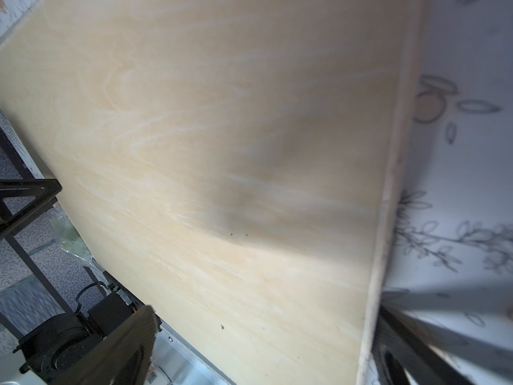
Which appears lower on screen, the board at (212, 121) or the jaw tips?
The jaw tips.
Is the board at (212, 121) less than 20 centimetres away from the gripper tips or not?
Yep.
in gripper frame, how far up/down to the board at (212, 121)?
Up by 7.5 centimetres.
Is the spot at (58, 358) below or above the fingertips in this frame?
Below.
